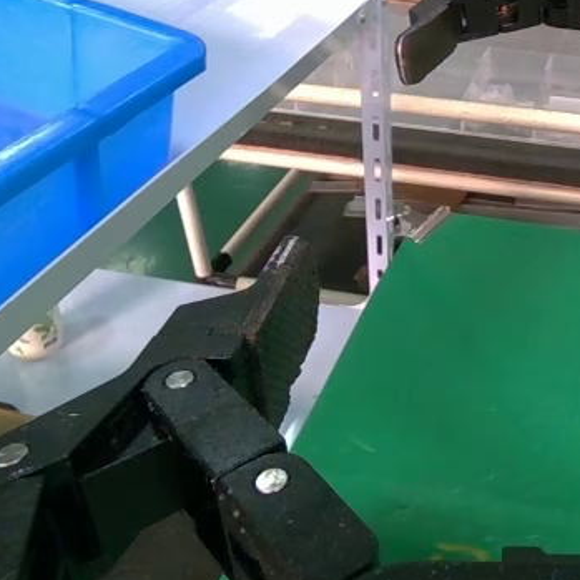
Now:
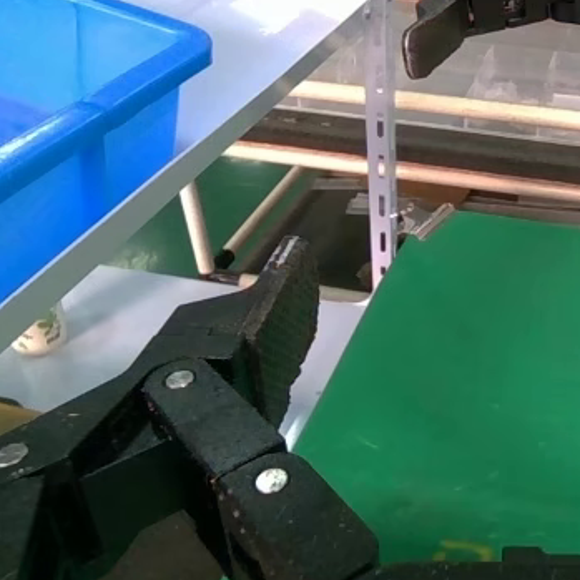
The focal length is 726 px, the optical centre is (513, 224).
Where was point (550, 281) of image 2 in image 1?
[547, 284]
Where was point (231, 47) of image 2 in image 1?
[226, 52]
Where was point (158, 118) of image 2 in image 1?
[154, 123]
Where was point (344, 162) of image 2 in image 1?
[341, 164]
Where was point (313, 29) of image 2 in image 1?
[308, 33]
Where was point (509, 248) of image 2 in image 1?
[505, 251]
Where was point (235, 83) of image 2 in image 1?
[230, 88]
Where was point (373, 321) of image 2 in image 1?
[370, 323]
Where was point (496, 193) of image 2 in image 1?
[492, 195]
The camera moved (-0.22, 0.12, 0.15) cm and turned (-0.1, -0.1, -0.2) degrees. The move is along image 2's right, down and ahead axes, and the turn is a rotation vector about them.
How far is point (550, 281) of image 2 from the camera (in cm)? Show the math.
Match in image 1: (547, 284)
Lens distortion: small
With the camera's turn undone = (547, 284) rotated by (0.1, 0.1, 0.2) degrees = (548, 283)
Shift in x = 548 - 550 = -2 px, too small to triangulate
Estimated depth ≈ 79.2 cm
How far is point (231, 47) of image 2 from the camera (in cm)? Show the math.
Match in image 1: (226, 52)
Lens distortion: small
With the camera's turn undone = (226, 52) rotated by (0.1, 0.1, 0.2) degrees = (228, 50)
Shift in x = 228 - 231 = -3 px, too small to triangulate
Estimated depth ≈ 53.5 cm
